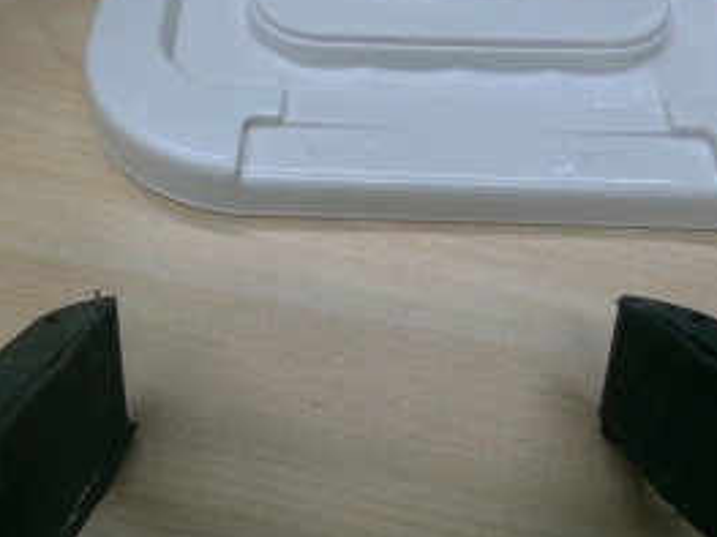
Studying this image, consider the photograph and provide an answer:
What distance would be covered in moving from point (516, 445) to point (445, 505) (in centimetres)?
1.6

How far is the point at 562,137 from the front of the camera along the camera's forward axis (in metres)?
0.12

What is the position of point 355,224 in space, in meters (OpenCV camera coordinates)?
(-0.001, -0.009, 0.122)

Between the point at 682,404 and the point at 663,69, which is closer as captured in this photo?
the point at 682,404

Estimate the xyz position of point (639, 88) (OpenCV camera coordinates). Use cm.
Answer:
(6.2, -4.0, 13.8)

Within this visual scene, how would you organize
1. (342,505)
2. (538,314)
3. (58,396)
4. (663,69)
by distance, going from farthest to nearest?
(663,69) > (538,314) > (342,505) > (58,396)

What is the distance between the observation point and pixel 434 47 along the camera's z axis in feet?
0.44

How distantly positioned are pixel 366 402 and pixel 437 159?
0.05 m

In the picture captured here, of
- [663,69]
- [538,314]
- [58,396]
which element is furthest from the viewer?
[663,69]

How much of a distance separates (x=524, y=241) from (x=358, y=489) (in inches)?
2.33

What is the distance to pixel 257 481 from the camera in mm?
94

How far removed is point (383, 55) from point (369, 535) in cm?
9.9

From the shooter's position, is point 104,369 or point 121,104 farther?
point 121,104

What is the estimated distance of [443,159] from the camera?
11.7 centimetres

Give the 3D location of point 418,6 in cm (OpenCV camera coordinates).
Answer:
(1.3, -6.0, 13.9)

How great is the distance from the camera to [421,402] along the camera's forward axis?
4.06 inches

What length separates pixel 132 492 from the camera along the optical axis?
9.2 centimetres

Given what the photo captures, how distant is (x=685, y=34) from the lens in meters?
0.15

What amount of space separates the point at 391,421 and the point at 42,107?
107 millimetres

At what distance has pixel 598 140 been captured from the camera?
0.397 feet

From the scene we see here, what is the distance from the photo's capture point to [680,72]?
0.14 meters

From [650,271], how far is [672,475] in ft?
0.17

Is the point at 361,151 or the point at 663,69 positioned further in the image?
the point at 663,69
